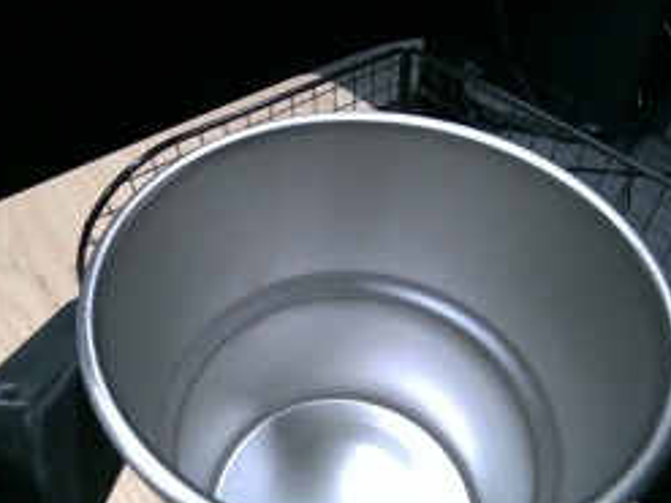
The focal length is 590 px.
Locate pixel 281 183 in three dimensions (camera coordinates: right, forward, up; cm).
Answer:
(-0.9, 10.1, 1.2)

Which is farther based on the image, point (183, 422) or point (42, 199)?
point (42, 199)

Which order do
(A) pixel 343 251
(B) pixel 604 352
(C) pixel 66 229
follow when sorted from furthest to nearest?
(C) pixel 66 229, (A) pixel 343 251, (B) pixel 604 352

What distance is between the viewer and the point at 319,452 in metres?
0.127

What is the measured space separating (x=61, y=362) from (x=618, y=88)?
171.0cm

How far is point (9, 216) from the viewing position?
0.480 meters

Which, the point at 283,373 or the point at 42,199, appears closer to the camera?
the point at 283,373

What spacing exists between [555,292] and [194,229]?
0.193 ft

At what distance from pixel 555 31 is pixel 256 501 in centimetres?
172.8

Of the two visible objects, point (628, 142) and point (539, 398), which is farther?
point (628, 142)

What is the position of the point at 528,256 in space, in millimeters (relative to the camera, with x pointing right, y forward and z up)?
(32, 99, -1)

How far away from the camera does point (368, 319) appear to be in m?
0.127

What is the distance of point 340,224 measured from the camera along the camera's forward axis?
11.3cm

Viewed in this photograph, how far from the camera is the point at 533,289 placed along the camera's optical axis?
0.329ft

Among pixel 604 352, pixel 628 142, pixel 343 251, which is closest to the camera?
pixel 604 352

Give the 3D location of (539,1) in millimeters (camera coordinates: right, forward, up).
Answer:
(533, 1606, 656)

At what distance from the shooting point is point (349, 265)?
120mm

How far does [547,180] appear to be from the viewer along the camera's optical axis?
0.093 m

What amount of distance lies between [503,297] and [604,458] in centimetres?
3.3

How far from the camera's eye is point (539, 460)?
9.9cm

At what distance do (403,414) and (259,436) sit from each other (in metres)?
0.033

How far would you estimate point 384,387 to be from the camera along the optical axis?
134 millimetres

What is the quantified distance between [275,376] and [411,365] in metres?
0.030
